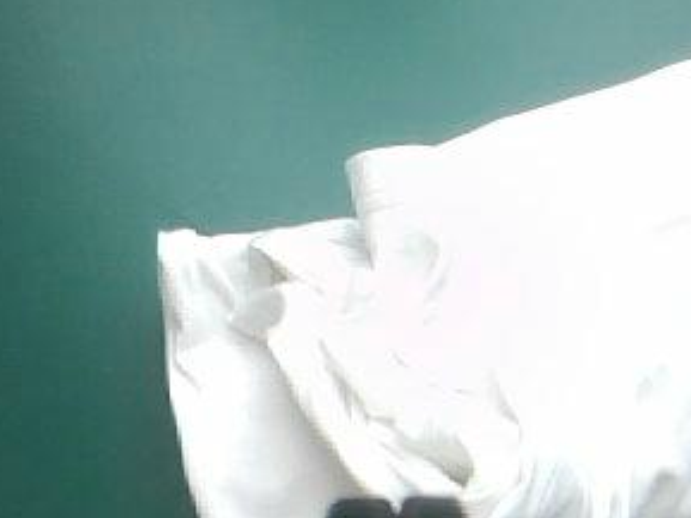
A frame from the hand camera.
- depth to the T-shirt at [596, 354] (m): 0.43
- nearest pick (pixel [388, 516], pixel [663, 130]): pixel [388, 516]
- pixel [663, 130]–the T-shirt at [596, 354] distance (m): 0.10
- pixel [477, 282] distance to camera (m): 0.44
